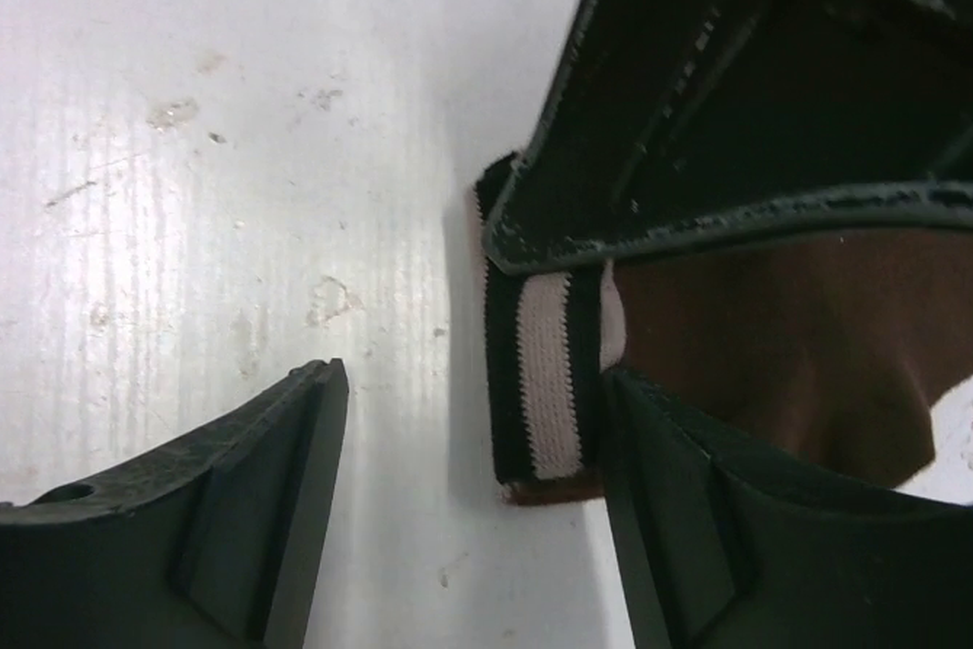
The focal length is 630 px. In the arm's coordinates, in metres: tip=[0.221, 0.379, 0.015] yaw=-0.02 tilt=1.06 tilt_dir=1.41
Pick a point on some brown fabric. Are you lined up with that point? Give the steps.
Brown fabric: at (810, 335)
Going straight down, the gripper lands at: (454, 378)
Error right in the image ≈ 0.102 m
Error up in the image ≈ 0.013 m
Image right, in the arm's axes = (cos(yaw), sin(yaw)) = (cos(-0.02), sin(-0.02)) = (1.000, -0.020)
Image up, in the arm's axes = (-sin(yaw), cos(yaw)) = (0.020, 1.000)
Move = error right * image right + error up * image up = 0.102 * (1.000, -0.020) + 0.013 * (0.020, 1.000) = (0.102, 0.011) m
Target = tip + move = (0.221, 0.379) + (0.102, 0.011) = (0.323, 0.390) m
Distance to move = sqrt(0.102^2 + 0.011^2) = 0.103 m
Lined up (within 0.02 m)? 0.103 >= 0.02, so no
